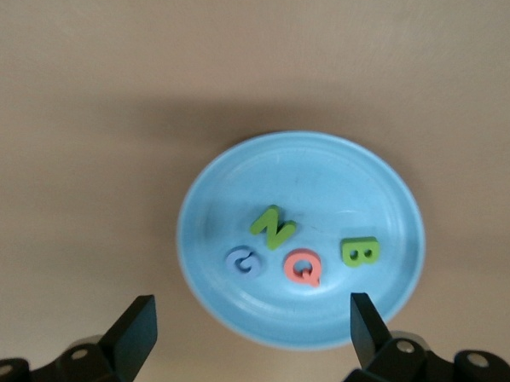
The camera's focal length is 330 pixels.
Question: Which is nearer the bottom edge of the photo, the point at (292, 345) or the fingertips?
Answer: the point at (292, 345)

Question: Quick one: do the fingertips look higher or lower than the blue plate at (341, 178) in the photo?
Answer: lower

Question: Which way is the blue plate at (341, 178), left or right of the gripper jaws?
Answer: right

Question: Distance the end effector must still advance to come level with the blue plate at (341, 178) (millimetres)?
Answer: 106

